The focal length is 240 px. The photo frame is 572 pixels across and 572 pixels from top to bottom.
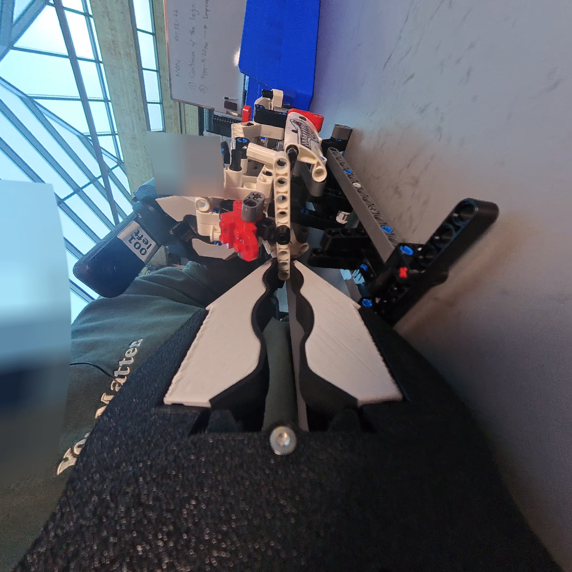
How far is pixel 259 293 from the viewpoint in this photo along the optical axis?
0.343 feet

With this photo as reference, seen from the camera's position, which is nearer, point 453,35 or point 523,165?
point 523,165

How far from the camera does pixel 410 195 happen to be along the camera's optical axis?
10.8 centimetres

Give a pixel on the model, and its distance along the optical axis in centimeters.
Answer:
[263,186], 11.5 centimeters

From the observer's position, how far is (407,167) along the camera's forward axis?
0.113 meters

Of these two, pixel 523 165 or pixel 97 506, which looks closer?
pixel 97 506

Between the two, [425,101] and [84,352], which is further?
[84,352]

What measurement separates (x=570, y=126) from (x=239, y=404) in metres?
0.107

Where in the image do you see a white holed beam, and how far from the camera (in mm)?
[282, 210], 118 mm

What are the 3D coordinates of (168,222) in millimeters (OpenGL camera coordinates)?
(-118, 64, -241)

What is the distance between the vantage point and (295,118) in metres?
0.137

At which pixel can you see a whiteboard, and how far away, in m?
(201,52), 1.876 m

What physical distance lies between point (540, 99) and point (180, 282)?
1.436 ft

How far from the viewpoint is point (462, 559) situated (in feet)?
0.123

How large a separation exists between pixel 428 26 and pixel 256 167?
9.9 centimetres

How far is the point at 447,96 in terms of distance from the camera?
93 millimetres

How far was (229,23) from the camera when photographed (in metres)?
1.794

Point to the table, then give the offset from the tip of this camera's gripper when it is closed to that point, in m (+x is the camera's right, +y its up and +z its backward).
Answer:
(464, 124), offset (0.062, 0.042, 0.069)

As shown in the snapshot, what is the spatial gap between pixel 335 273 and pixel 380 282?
0.088m

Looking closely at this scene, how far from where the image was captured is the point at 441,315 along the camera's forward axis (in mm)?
84

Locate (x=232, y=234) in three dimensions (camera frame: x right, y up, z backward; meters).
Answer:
(-0.026, 0.025, -0.115)
